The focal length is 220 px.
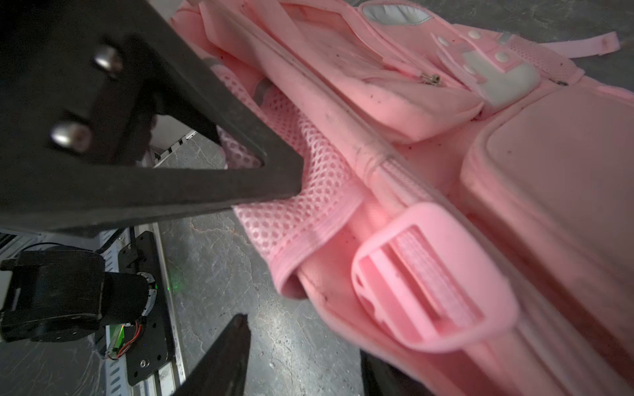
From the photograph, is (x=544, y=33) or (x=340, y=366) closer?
(x=340, y=366)

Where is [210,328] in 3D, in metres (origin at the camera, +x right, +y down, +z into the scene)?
(-0.125, 0.162, 0.294)

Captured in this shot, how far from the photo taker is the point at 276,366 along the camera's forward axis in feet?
0.828

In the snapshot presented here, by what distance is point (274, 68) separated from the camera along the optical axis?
0.103 m

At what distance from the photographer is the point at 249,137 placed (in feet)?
0.259

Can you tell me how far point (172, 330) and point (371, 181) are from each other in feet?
1.181

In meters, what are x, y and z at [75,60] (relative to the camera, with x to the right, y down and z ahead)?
(-0.059, -0.033, 0.057)

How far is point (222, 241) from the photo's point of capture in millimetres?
334

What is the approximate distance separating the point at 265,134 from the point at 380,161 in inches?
1.66

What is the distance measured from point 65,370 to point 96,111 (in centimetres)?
50.6

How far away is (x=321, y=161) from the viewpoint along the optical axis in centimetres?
9.1

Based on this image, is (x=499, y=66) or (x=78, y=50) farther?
(x=499, y=66)

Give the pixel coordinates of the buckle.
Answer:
(432,278)

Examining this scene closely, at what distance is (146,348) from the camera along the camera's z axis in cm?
30.2

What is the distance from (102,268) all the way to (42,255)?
0.054 m

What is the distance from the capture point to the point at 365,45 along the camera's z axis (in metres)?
0.186

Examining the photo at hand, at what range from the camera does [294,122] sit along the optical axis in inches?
4.24

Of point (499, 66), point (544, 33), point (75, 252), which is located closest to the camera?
point (499, 66)
